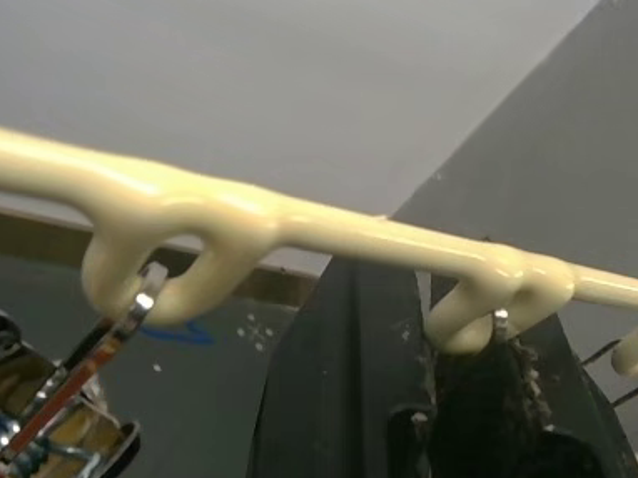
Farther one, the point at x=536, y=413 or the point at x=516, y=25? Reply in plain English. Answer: Of the pair the point at x=536, y=413 and the point at x=516, y=25, the one farther out is the point at x=516, y=25.
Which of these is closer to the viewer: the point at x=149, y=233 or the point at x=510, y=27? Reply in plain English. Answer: The nearer to the camera, of the point at x=149, y=233 and the point at x=510, y=27, is the point at x=149, y=233.
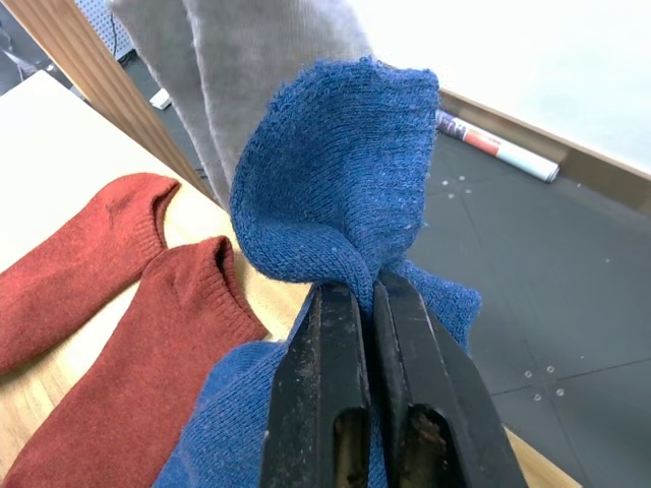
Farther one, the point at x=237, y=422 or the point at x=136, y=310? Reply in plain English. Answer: Of the pair the point at x=237, y=422 and the point at x=136, y=310, the one farther out is the point at x=136, y=310.
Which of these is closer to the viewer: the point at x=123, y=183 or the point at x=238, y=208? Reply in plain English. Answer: The nearer to the camera, of the point at x=123, y=183 and the point at x=238, y=208, is the point at x=238, y=208.
